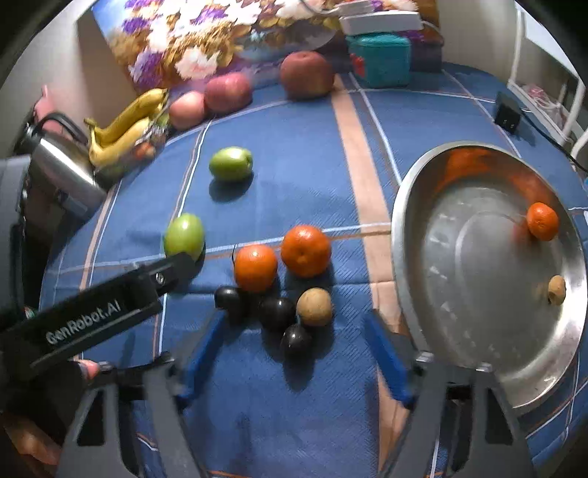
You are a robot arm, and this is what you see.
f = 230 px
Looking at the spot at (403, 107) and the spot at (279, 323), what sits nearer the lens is the spot at (279, 323).
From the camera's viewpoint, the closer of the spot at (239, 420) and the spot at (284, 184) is the spot at (239, 420).
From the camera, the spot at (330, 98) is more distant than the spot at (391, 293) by 10.2 cm.
